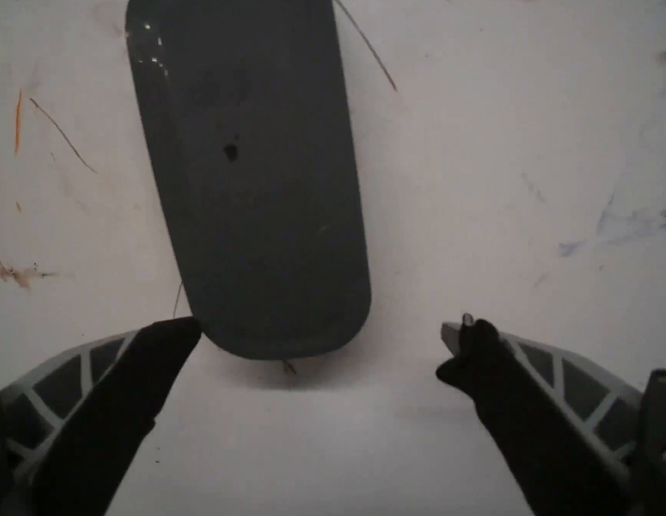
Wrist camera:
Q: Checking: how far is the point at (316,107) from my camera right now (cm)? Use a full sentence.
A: The estimated depth of the point at (316,107) from the camera is 9.4 cm.
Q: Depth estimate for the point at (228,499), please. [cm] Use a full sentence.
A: The distance from the camera to the point at (228,499) comes out to 18.2 cm.
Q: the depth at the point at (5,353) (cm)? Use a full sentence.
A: The point at (5,353) has a depth from the camera of 15.8 cm.
